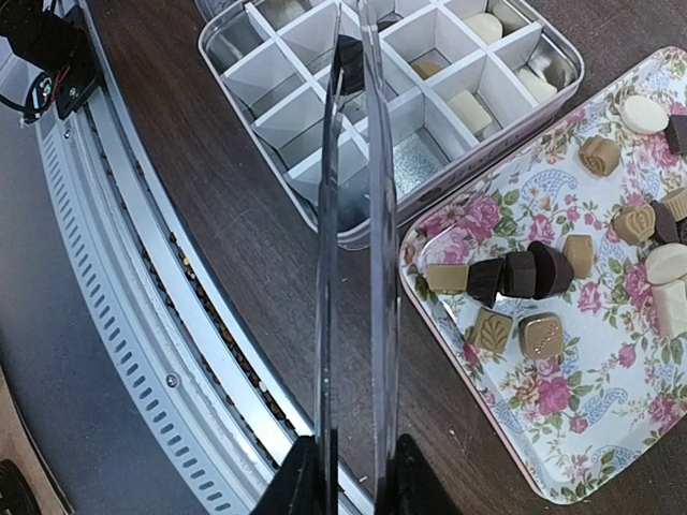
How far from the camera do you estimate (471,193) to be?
0.199 m

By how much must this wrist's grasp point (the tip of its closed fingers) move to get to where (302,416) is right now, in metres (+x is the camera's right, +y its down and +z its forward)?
(-0.033, 0.054, 0.134)

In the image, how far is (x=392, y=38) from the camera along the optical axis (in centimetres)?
18.6

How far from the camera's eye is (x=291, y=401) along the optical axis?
229 mm

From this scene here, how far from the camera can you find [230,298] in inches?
9.56

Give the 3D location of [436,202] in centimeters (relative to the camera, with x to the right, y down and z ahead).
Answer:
(5.3, -3.2, 21.7)

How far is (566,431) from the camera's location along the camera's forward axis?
0.186 m

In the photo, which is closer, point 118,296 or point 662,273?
point 662,273

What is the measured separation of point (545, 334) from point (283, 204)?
18.4 cm

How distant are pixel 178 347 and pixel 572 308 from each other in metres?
0.272

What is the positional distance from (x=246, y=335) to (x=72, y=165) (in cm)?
25.7

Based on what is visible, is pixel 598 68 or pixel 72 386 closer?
pixel 598 68

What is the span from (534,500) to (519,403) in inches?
3.24

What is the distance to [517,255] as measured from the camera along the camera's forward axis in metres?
0.187

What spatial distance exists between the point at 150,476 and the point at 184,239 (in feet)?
0.683

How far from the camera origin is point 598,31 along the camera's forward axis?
0.204m

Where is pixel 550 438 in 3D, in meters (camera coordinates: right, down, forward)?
(0.129, 0.117, 0.188)

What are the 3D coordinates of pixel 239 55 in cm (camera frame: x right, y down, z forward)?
(-7.9, -14.4, 22.8)

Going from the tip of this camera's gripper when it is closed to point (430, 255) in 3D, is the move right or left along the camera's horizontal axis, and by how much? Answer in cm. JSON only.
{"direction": "right", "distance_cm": 4.7}

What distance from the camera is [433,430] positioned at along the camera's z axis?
0.209 metres

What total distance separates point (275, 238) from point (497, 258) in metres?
0.140

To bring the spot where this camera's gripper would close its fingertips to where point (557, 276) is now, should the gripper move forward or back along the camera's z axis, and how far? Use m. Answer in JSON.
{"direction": "forward", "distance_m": 0.077}

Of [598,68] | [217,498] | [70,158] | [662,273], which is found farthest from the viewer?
[70,158]

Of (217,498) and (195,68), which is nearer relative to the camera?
(217,498)

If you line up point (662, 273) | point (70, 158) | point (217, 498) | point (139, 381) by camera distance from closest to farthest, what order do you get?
point (662, 273), point (217, 498), point (139, 381), point (70, 158)

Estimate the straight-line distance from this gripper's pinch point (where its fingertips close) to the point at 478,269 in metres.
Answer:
0.125

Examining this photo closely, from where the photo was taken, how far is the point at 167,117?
268 millimetres
